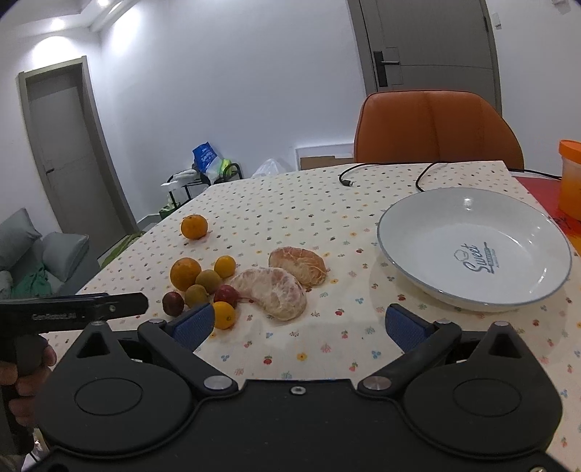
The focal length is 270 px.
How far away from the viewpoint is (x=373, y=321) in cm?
20.8

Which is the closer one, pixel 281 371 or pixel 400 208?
pixel 281 371

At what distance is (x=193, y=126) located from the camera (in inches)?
75.23

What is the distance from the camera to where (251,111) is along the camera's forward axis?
172.8 cm

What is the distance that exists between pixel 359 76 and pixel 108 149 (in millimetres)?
2372

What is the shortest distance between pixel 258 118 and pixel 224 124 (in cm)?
28.3

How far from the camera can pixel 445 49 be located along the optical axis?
1.130m

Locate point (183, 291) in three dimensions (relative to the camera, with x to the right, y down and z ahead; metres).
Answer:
(-0.130, 0.057, 0.282)

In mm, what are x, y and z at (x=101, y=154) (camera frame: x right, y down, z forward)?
(-1953, -848, 2057)

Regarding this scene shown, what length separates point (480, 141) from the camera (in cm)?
55.7

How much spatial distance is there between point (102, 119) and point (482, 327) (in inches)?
119.38

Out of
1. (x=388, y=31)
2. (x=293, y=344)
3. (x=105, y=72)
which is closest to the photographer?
(x=293, y=344)

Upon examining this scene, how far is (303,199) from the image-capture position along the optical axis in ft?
1.481

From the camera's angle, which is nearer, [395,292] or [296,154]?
[395,292]

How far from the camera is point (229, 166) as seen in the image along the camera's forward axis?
1.860 meters

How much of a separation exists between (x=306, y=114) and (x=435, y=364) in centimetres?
179.2

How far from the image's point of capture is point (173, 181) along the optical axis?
6.390 feet

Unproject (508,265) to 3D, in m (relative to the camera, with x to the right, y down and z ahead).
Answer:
(0.208, 0.026, 0.210)

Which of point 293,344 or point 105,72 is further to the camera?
point 105,72

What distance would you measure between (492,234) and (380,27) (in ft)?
5.210

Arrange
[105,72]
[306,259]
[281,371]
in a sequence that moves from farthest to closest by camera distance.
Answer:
[105,72] → [306,259] → [281,371]

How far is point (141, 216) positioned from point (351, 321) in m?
2.959

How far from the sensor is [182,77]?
66.78 inches
